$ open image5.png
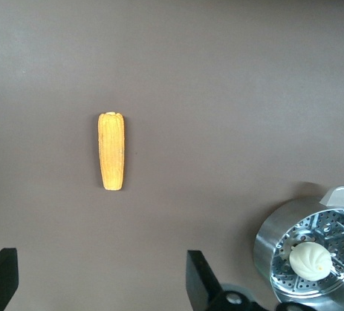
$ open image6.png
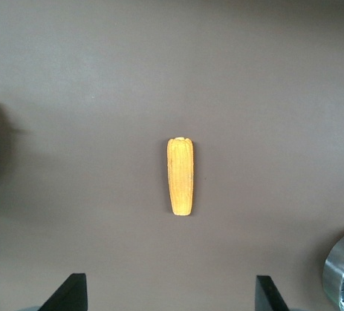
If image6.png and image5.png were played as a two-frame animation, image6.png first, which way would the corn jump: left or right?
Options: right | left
left
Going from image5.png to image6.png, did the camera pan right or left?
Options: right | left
left
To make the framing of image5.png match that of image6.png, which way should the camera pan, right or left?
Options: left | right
left
